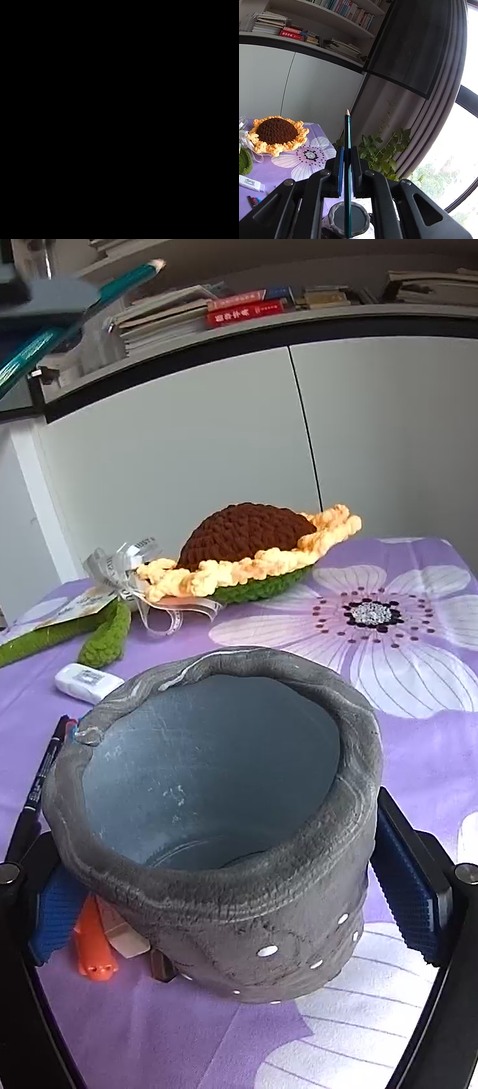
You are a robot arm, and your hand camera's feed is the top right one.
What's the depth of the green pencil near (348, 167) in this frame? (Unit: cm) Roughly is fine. It's 11 cm away.
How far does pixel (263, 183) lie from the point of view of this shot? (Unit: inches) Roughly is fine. Roughly 7 in.
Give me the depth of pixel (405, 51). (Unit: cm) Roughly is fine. Approximately 63 cm.
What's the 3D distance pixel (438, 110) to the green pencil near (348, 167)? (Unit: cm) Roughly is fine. It's about 65 cm.
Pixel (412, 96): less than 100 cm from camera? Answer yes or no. Yes
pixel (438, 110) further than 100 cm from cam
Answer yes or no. No
